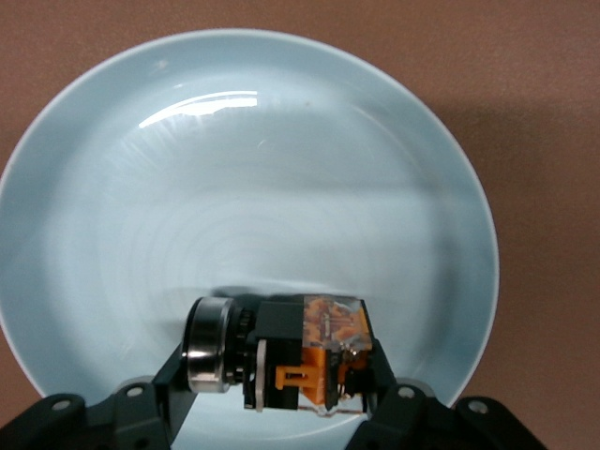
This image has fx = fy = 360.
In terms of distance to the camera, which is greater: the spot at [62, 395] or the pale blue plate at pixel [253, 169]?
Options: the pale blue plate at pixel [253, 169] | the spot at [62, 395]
the pale blue plate at pixel [253, 169]
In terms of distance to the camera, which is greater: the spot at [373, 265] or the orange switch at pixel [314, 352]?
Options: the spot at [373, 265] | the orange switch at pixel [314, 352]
the spot at [373, 265]
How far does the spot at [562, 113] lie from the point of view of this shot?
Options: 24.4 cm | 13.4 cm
13.4 cm
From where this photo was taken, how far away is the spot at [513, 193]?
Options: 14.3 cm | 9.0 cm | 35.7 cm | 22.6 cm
14.3 cm
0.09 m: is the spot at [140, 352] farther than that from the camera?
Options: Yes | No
Yes
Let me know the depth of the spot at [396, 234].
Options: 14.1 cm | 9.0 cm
14.1 cm
